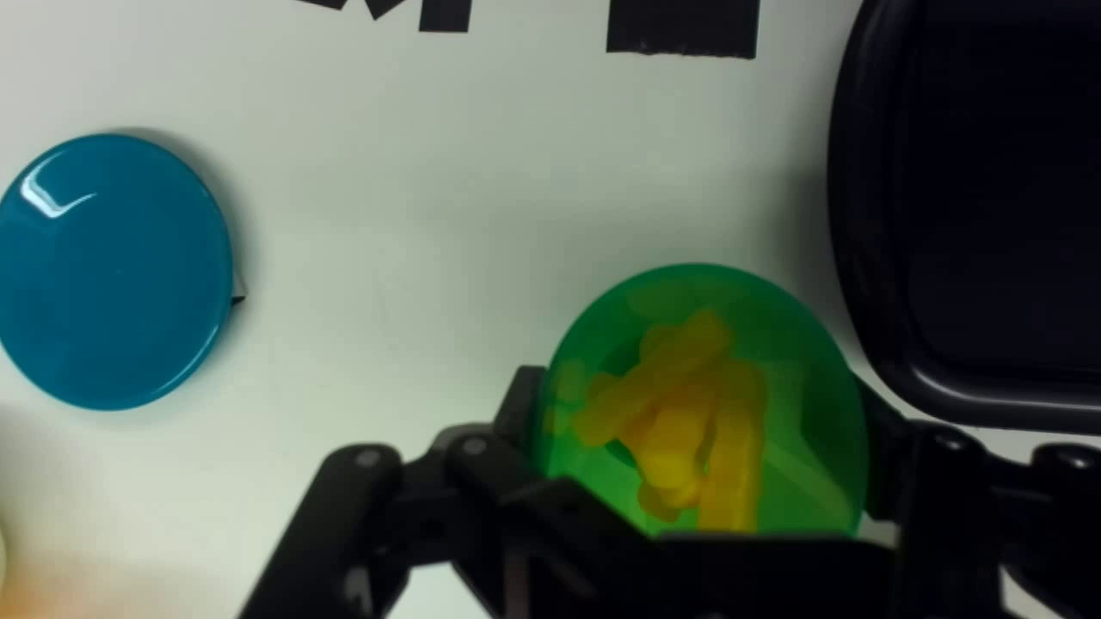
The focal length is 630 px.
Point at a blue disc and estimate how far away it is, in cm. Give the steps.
Position in the image: (112, 274)
Edge pixels: (122, 134), (122, 409)
Apparent size = 409 − 134 = 275 px
True size ≈ 9.8 cm
Depth = focal length × true size / apparent size = 630 × 9.8 / 275 = 22.5 cm
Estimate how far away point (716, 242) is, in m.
0.212
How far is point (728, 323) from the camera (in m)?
0.151
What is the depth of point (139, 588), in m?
0.235
